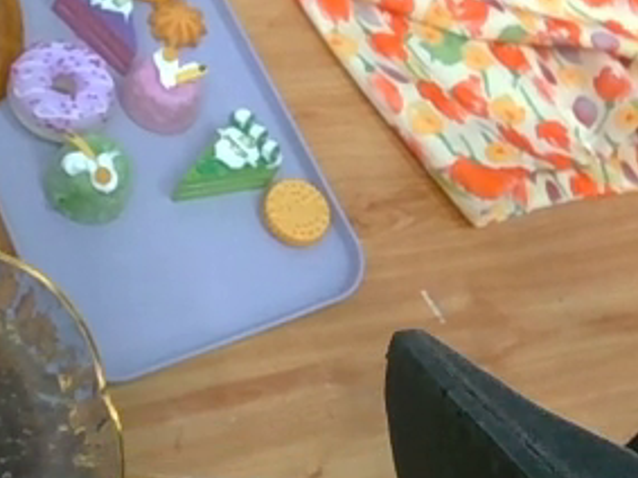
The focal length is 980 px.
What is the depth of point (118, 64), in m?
0.66
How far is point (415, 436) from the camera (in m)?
0.13
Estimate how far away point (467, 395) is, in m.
0.11
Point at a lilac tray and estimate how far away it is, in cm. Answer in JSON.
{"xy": [183, 278], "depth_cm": 61.4}
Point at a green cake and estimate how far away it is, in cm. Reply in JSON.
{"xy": [235, 165], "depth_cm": 62.5}
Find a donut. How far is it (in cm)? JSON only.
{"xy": [57, 75], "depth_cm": 62.3}
